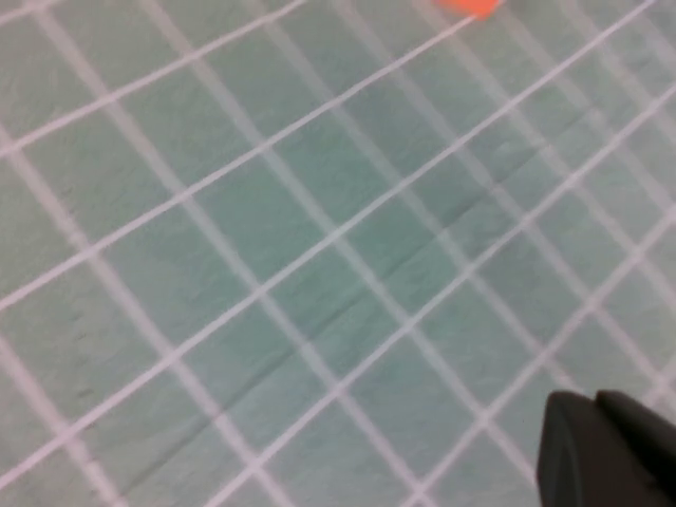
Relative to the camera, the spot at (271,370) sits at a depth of 24 cm.
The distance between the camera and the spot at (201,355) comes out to 23 cm.
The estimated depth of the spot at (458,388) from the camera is 26 cm.
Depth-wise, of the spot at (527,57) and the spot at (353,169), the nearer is the spot at (353,169).
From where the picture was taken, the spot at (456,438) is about 25 cm away.
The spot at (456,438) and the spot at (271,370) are 8 cm apart.
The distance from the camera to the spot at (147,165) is 25 cm.
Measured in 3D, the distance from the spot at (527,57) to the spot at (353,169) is 13 cm.
